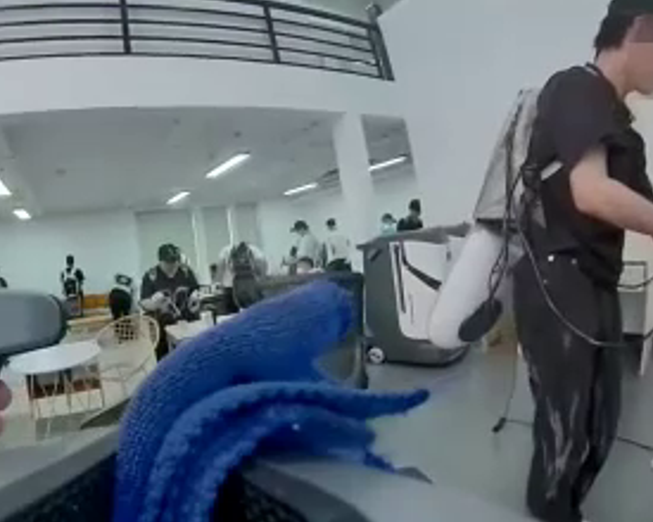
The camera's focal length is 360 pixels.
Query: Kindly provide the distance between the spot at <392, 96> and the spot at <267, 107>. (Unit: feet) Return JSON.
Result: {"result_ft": 5.6}
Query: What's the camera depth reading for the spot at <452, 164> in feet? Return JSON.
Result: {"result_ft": 12.3}
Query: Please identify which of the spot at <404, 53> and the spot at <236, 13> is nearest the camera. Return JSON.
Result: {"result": "spot at <236, 13>"}
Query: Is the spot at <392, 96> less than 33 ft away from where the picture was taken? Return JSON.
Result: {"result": true}
